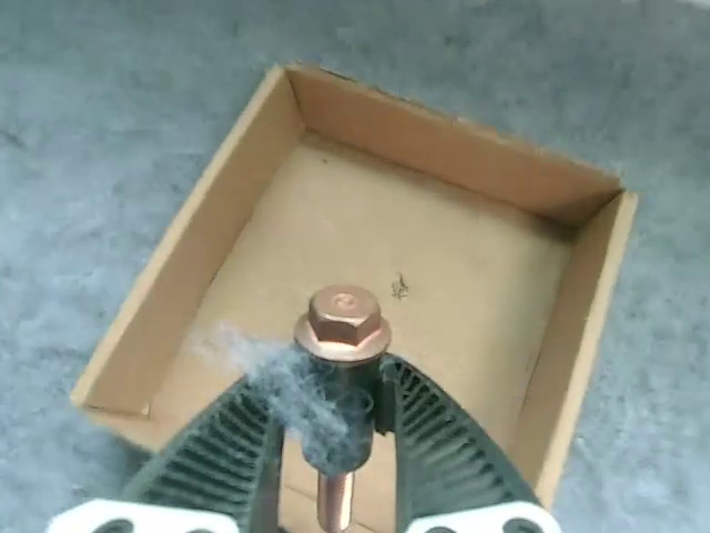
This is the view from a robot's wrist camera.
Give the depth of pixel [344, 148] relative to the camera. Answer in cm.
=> 24.5
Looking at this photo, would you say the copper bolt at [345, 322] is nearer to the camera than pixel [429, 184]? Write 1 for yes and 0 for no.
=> 1
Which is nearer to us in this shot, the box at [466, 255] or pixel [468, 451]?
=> pixel [468, 451]
